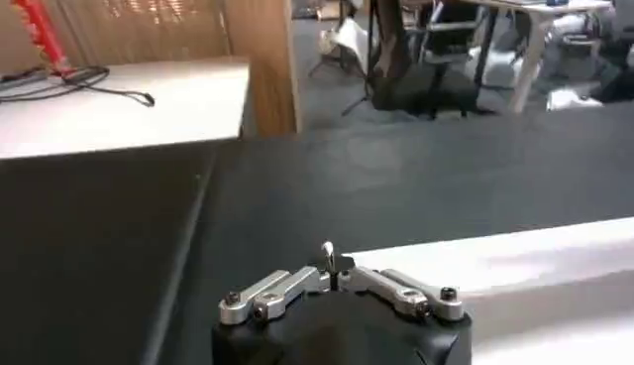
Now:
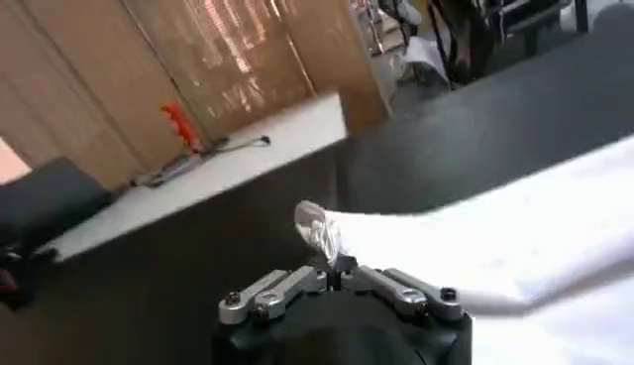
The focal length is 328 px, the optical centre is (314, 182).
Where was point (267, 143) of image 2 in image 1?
[151, 102]
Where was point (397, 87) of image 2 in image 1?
[320, 62]
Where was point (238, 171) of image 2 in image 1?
[103, 127]
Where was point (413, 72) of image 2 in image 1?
[339, 52]
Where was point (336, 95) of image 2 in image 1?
[247, 67]
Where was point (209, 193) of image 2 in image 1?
[56, 146]
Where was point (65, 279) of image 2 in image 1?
out of view
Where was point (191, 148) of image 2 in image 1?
[53, 66]
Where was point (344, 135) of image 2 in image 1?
[237, 126]
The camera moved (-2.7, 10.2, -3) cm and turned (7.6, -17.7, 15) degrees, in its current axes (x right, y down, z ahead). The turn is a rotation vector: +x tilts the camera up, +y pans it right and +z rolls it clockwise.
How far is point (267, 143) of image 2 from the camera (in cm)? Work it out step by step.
Match in image 1: (151, 102)
Lens distortion: small
Without the rotation = (151, 102) rotated by (-7.6, 17.7, -15) degrees = (257, 180)
Shift in y = 180 - 143 = 37 px
Pixels from centre = 180 - 182 = -2 px
Depth = (focal length × move down - pixels from centre × move ahead) / shift = (328 × 10.2 - (-2) × (-3)) / 37 = (3345.6 - 6) / 37 = 3339.6 / 37 = 90.3 cm
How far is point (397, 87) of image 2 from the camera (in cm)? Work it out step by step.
Match in image 1: (320, 62)
Lens distortion: small
Without the rotation = (320, 62) rotated by (-7.6, 17.7, -15) degrees = (395, 95)
Shift in y = 95 - 87 = 8 px, too small to triangulate
Depth ≈ 380.6 cm
